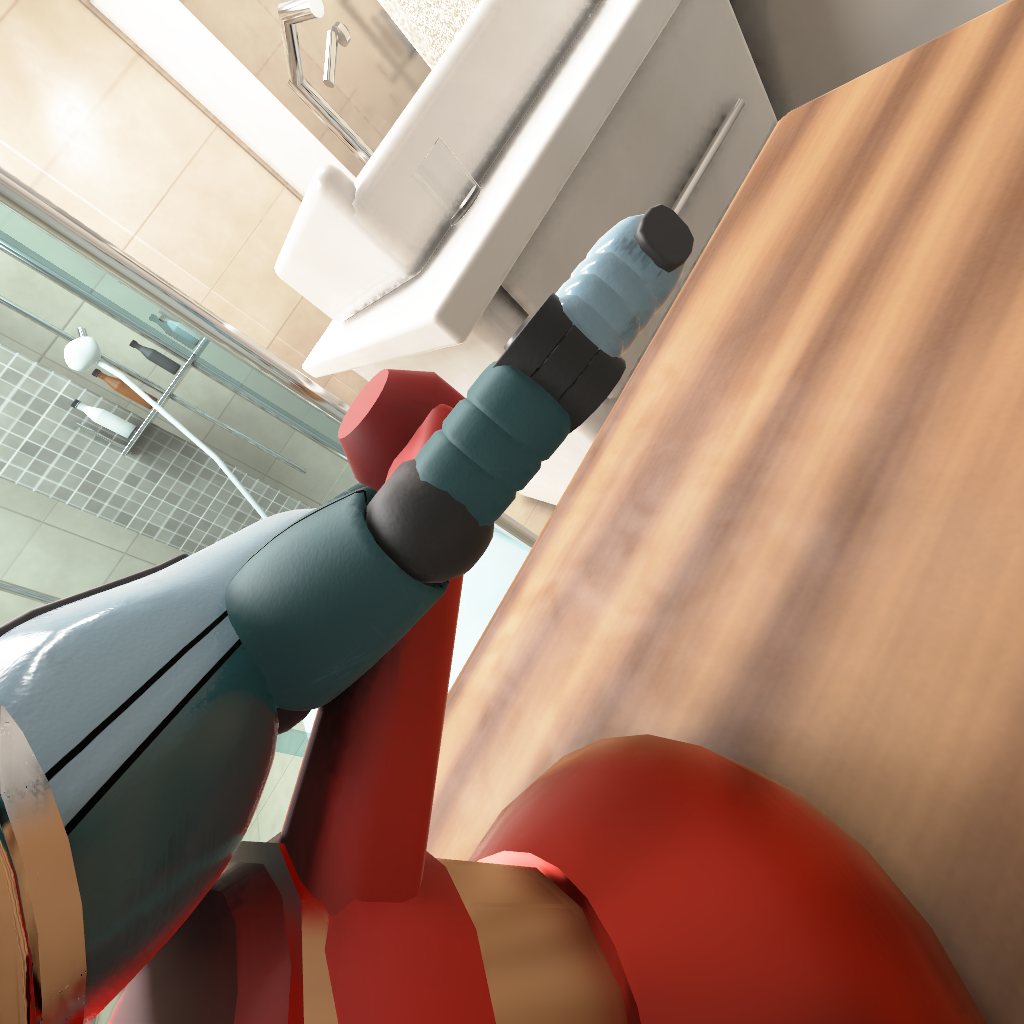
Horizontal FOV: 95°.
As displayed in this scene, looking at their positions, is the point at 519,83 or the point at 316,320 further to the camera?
the point at 316,320

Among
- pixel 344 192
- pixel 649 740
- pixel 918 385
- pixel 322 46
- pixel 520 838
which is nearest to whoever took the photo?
pixel 520 838

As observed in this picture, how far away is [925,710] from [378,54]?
5.557 ft

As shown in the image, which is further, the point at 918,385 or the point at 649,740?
the point at 918,385

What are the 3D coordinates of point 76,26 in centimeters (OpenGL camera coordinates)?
(-160.5, 178.9, -172.2)

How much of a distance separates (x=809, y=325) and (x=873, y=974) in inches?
8.61

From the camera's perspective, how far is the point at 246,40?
1402mm

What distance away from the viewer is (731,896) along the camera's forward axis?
3.42 inches

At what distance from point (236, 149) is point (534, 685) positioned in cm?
273.6

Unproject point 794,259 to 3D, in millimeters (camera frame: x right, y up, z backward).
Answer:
(142, 127, -235)

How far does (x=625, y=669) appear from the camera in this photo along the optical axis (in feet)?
0.62

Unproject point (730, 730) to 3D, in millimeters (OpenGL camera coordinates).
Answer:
(71, -71, -151)

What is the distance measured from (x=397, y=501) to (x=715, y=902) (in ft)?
0.30

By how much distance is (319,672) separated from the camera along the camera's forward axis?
6.6 centimetres

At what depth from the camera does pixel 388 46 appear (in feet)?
3.82

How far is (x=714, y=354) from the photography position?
0.24 metres

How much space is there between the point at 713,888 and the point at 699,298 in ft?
0.92

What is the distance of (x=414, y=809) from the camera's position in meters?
0.07

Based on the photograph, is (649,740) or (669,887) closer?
(669,887)

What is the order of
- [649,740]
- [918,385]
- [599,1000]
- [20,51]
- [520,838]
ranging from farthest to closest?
[20,51] > [918,385] > [649,740] > [520,838] > [599,1000]

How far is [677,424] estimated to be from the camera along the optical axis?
0.774ft

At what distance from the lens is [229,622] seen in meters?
0.07

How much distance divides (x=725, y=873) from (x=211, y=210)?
273.1 centimetres
